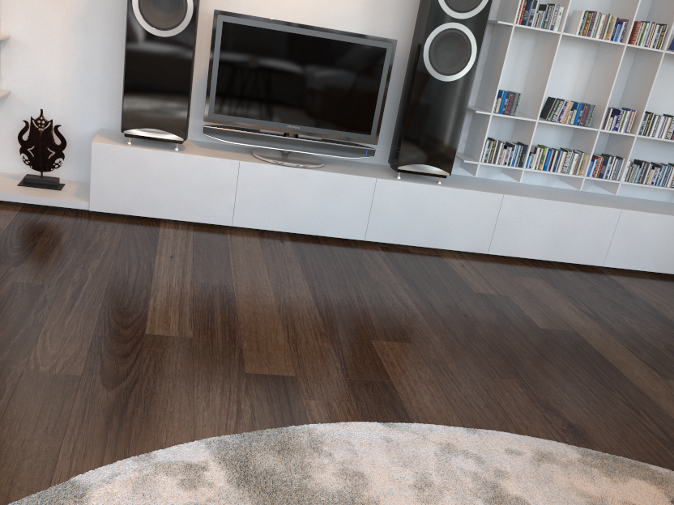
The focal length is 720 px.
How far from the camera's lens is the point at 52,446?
5.13 ft

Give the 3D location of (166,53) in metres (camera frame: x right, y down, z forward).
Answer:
(-0.72, -0.83, 3.08)

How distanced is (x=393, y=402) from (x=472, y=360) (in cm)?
48

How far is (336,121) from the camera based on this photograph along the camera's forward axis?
344 centimetres

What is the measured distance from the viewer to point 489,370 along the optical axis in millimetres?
2368

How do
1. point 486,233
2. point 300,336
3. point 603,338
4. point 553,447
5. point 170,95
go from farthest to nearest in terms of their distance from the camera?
point 486,233, point 170,95, point 603,338, point 300,336, point 553,447

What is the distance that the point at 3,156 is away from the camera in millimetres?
3396

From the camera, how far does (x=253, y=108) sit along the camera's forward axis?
3353mm

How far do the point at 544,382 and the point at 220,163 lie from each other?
171cm

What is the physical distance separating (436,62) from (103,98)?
1.54 meters

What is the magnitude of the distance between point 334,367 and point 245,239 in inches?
47.7

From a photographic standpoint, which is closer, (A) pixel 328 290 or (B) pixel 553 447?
(B) pixel 553 447

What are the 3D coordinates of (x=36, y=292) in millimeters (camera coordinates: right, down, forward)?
(-993, 131, 2333)

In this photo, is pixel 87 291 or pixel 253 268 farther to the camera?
pixel 253 268

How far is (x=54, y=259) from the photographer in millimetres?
2638

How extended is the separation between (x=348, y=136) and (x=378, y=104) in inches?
7.8

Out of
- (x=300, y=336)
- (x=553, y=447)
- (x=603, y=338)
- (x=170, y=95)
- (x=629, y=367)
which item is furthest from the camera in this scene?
(x=170, y=95)

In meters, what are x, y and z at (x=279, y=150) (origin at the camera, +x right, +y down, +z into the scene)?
(-0.29, -0.50, 3.58)

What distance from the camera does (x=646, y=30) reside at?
3.56m

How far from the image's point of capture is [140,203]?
10.6 ft

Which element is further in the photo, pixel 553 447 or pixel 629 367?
pixel 629 367

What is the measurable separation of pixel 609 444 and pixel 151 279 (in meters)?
1.63

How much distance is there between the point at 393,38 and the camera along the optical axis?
11.7ft
